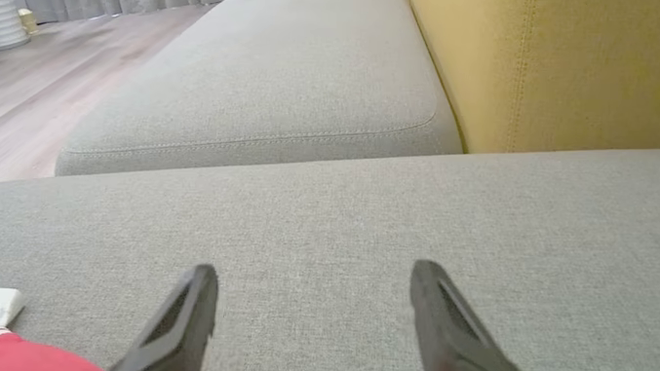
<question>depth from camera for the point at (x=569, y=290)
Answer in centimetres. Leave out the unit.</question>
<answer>26.5</answer>
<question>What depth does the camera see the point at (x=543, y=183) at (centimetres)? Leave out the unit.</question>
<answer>37.6</answer>
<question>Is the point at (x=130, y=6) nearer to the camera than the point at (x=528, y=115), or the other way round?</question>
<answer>point at (x=528, y=115)</answer>
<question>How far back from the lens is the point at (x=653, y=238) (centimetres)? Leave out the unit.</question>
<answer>30.3</answer>
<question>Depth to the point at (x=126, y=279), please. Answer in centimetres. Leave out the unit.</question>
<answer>29.9</answer>
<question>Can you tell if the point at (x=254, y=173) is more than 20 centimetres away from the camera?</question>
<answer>yep</answer>
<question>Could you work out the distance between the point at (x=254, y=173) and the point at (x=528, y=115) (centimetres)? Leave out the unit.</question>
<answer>30.2</answer>
